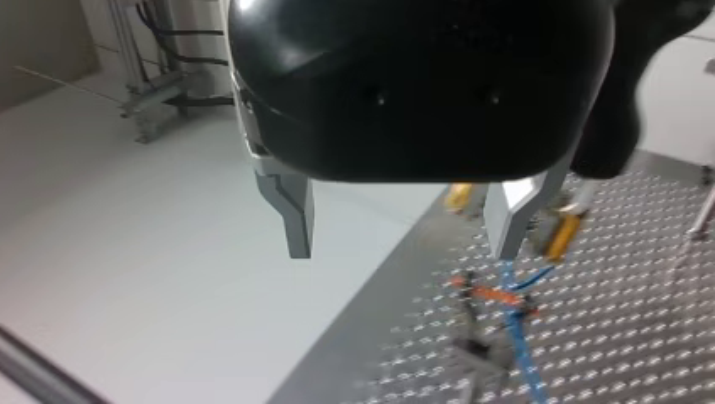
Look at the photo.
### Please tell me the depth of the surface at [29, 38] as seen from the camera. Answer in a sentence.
The range from the camera to the surface at [29, 38] is 2.19 m.

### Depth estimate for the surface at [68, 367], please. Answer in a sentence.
The surface at [68, 367] lies at roughly 1.20 m from the camera.

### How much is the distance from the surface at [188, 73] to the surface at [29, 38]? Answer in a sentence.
The distance from the surface at [188, 73] to the surface at [29, 38] is 0.76 m.

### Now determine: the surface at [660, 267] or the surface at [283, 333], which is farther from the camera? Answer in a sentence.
Of the two, the surface at [660, 267] and the surface at [283, 333], the farther is the surface at [283, 333].

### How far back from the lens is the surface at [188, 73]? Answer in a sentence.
By my estimate, the surface at [188, 73] is 2.04 m from the camera.

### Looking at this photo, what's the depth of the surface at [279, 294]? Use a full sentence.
The distance between the camera and the surface at [279, 294] comes out to 1.39 m.

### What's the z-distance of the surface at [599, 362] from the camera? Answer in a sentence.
The surface at [599, 362] lies at roughly 0.40 m from the camera.

